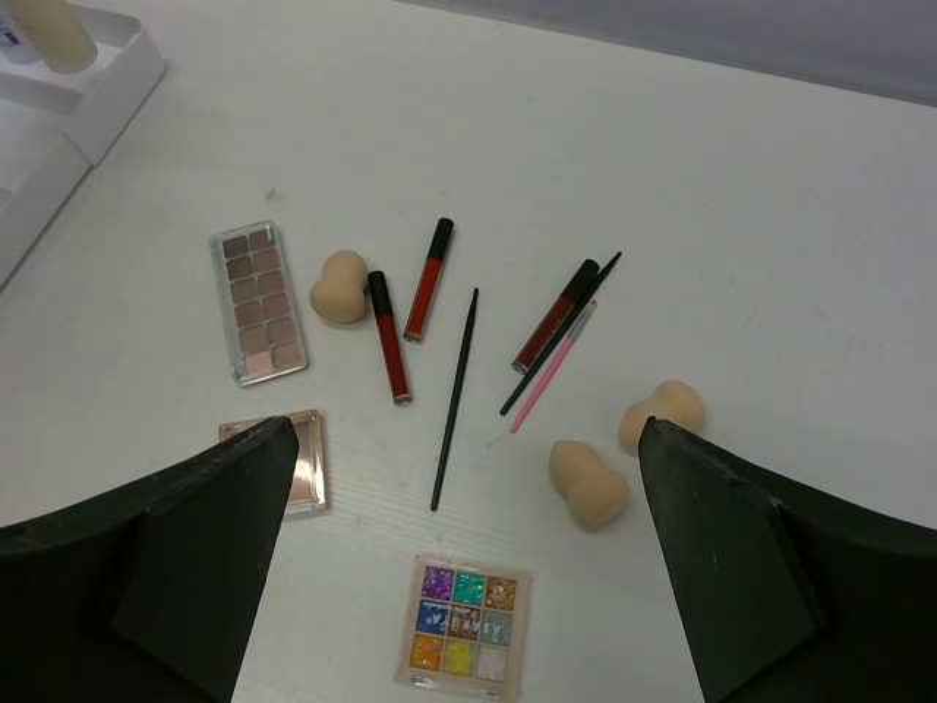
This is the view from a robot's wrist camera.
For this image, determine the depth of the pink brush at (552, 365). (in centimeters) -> 40.4 cm.
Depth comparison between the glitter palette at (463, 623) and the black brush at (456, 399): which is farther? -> The black brush.
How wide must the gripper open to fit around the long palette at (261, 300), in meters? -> 0.051 m.
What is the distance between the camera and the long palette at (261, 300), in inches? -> 16.8 in.
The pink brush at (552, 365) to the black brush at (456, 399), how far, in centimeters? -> 7.1 cm.
